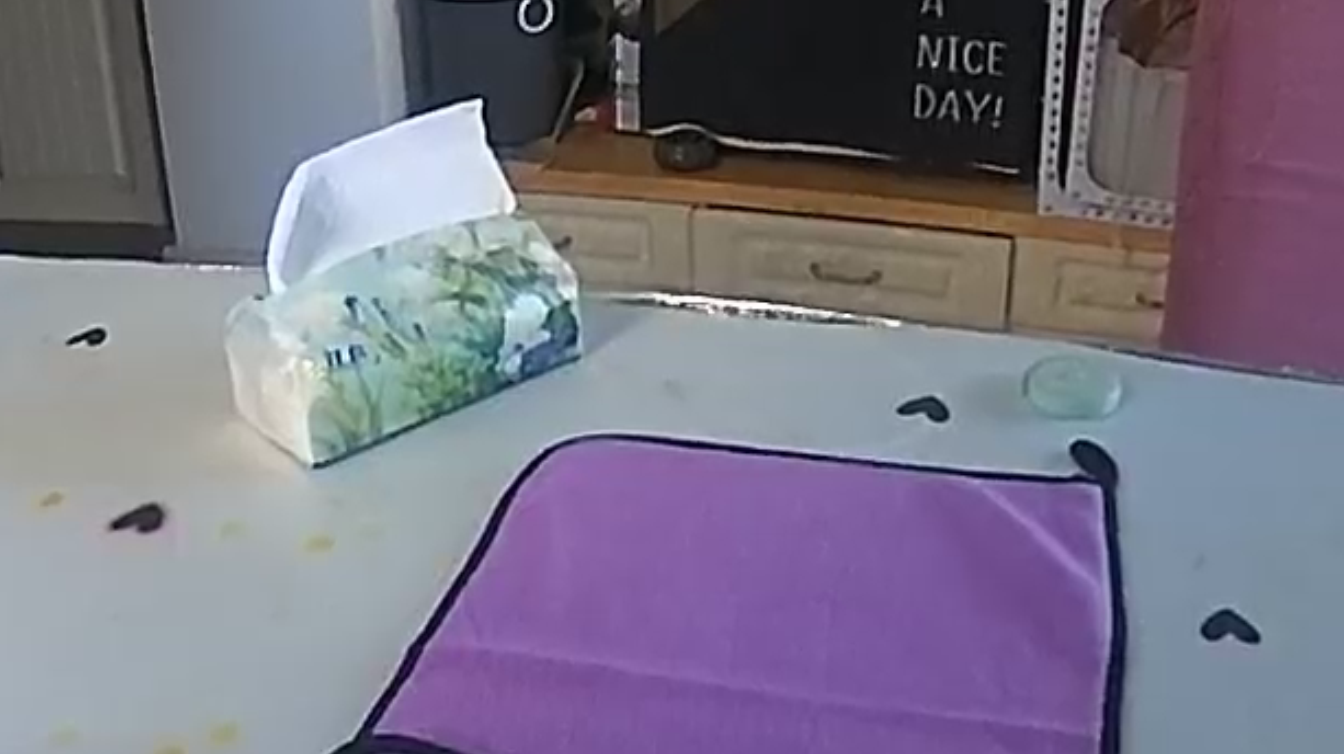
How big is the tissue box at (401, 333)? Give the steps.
Physical size: about 19.2 cm
Edges: (237, 403), (567, 264)
Apparent size = sqrt((567 - 237)^2 + (403 - 264)^2) = 358 px
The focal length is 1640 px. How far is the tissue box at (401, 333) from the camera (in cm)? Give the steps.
Distance = focal length * physical size / apparent size = 1640 * 19.2 / 358 = 88.0 cm
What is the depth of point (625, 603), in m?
0.72
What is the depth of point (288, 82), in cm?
244.3
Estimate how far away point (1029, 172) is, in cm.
236.7
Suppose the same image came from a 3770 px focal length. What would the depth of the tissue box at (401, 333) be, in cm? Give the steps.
Distance = focal length * physical size / apparent size = 3770 * 19.2 / 358 = 202.2 cm
